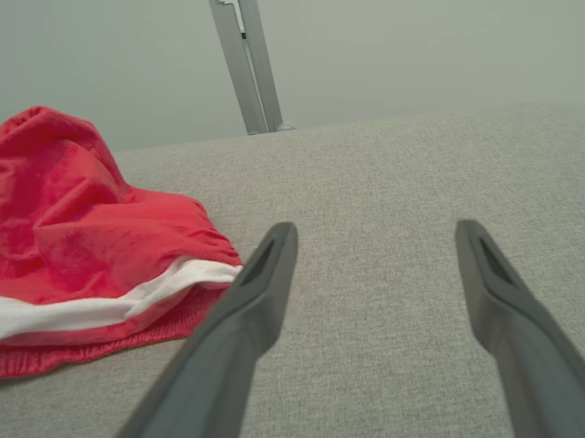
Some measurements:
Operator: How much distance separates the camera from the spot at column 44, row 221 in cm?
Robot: 26.4 centimeters
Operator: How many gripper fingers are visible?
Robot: Two gripper fingers are visible.
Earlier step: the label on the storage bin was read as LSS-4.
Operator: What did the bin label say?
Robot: The bin label said LSS-4.
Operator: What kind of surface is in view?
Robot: A grey, fabric-like flat surface
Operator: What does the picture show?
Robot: A crumpled red cloth item with a white stripe lies on a grey surface, with two gripper fingers in the foreground.
